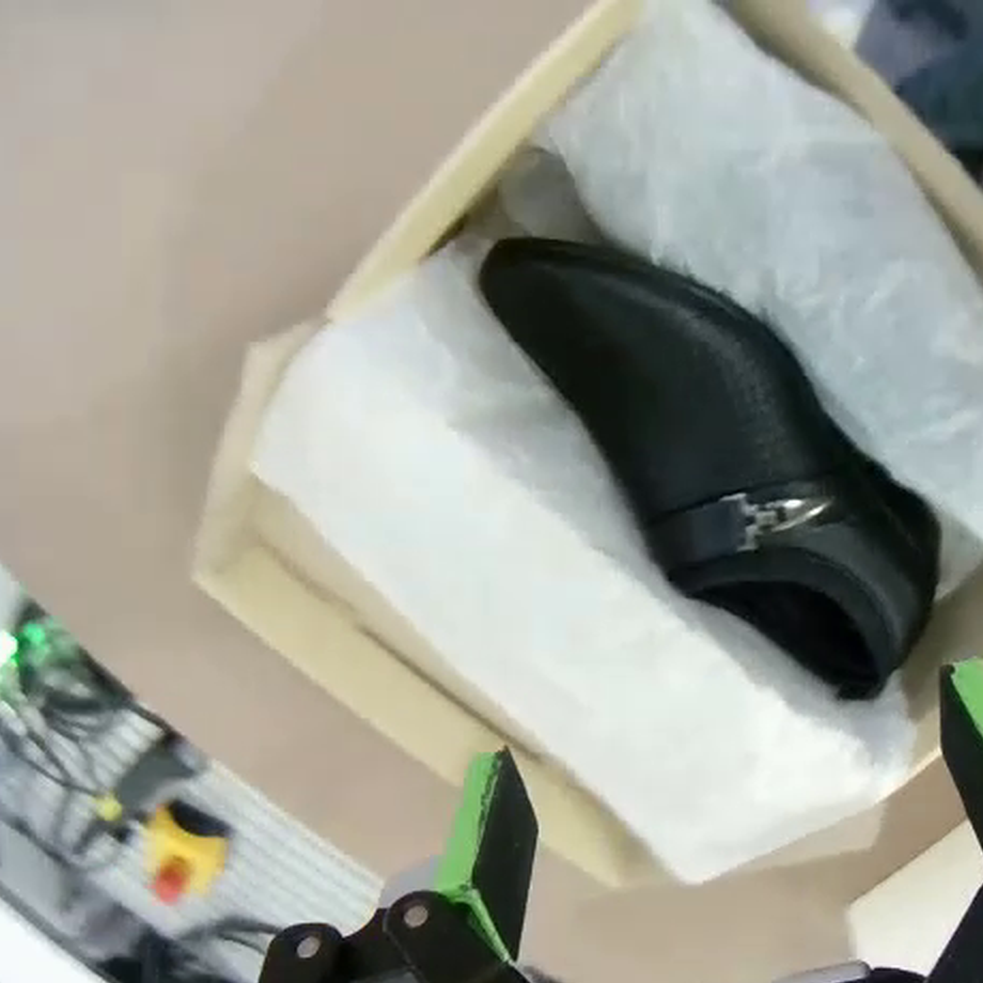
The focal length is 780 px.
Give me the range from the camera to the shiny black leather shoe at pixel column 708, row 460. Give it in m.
0.33 m, roughly.

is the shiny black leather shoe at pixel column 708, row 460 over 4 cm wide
yes

